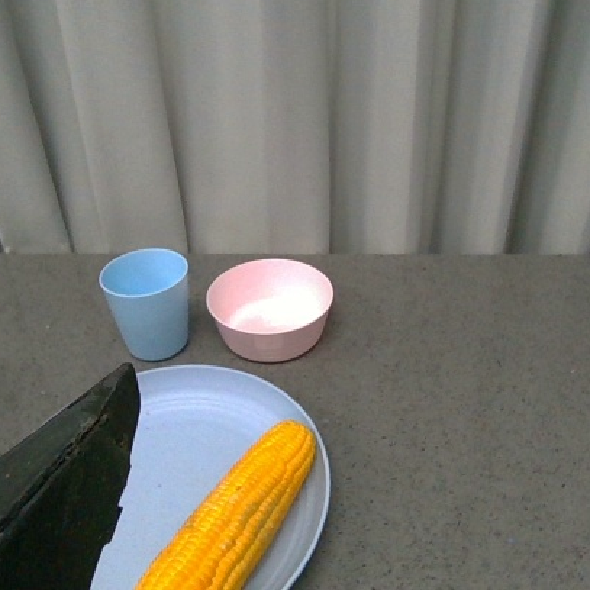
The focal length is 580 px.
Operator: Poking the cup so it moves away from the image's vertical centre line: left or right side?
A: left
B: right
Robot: B
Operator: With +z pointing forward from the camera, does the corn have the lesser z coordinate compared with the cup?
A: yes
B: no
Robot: A
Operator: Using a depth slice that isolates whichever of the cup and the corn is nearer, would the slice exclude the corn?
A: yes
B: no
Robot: B
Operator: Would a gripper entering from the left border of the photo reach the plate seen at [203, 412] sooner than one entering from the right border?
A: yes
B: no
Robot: A
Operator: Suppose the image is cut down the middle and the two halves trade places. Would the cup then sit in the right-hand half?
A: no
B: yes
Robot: B
